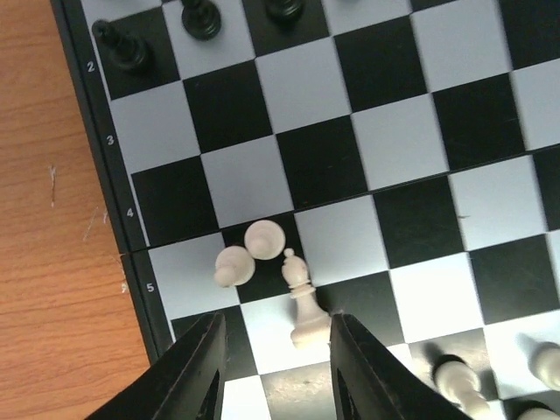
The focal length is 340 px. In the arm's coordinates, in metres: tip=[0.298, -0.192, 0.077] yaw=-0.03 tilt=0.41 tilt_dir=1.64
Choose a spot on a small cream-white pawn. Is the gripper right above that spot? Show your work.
Small cream-white pawn: pixel (545, 363)
Where the gripper would land: (284, 291)
Gap right in the image ~ 0.103 m
Gap up in the image ~ -0.027 m
Image right, in the arm's axes = (cos(yaw), sin(yaw)) = (cos(-0.03), sin(-0.03)) = (1.000, -0.030)
Image up, in the arm's axes = (-sin(yaw), cos(yaw)) = (0.030, 1.000)
Move = gap right * image right + gap up * image up = 0.103 * (1.000, -0.030) + (-0.027) * (0.030, 1.000) = (0.102, -0.030) m
Target = tip + move = (0.298, -0.192) + (0.102, -0.030) = (0.400, -0.222) m
Distance to move = sqrt(0.102**2 + (-0.030)**2) = 0.106 m
Lined up (within 0.02 m)? 0.106 >= 0.02, so no
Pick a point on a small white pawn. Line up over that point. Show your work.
Small white pawn: pixel (265, 238)
Where the gripper would land: (284, 291)
Gap right in the image ~ -0.008 m
Gap up in the image ~ 0.023 m
Image right, in the arm's axes = (cos(yaw), sin(yaw)) = (cos(-0.03), sin(-0.03)) = (1.000, -0.030)
Image up, in the arm's axes = (-sin(yaw), cos(yaw)) = (0.030, 1.000)
Move = gap right * image right + gap up * image up = -0.008 * (1.000, -0.030) + 0.023 * (0.030, 1.000) = (-0.007, 0.023) m
Target = tip + move = (0.298, -0.192) + (-0.007, 0.023) = (0.291, -0.169) m
Distance to move = sqrt((-0.007)**2 + 0.023**2) = 0.024 m
Lined up before moving (within 0.02 m)? 0.024 >= 0.02, so no
